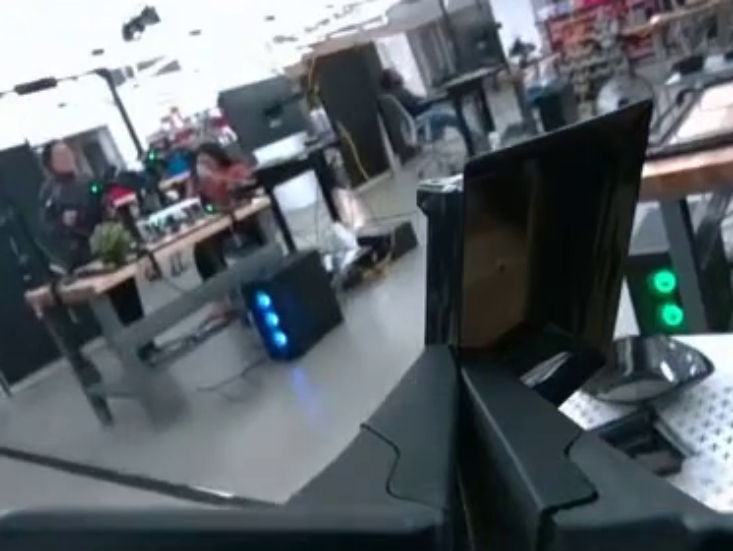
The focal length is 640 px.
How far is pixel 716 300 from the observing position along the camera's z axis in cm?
184.3

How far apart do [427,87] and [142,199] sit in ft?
9.140

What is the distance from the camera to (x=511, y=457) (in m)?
0.070

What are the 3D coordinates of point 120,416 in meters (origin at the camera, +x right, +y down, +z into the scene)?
(-1.420, 0.816, 3.785)

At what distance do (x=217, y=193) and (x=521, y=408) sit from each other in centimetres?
410.0

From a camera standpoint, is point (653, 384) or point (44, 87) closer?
point (653, 384)

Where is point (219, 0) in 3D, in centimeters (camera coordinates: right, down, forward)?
(-108.9, -204.0, 478.1)

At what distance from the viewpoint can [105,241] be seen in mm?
3424

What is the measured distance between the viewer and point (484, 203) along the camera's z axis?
10.5cm

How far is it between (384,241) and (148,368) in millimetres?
1952

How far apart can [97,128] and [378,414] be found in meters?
4.520

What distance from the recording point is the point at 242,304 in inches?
151.16

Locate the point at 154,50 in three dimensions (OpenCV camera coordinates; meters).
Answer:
(-1.487, -1.586, 4.557)

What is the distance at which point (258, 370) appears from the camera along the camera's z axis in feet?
12.154

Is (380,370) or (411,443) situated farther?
(380,370)

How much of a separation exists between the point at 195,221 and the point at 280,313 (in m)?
0.723

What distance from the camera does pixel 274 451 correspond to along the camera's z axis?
276.9 centimetres

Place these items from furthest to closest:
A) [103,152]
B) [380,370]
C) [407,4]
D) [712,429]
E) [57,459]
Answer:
[407,4], [103,152], [57,459], [380,370], [712,429]

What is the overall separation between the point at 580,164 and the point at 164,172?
159.84 inches

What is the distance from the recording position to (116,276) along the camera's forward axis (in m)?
3.269

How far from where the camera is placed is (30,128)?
3837 millimetres

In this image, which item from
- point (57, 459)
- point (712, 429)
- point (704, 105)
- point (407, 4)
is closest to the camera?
point (712, 429)
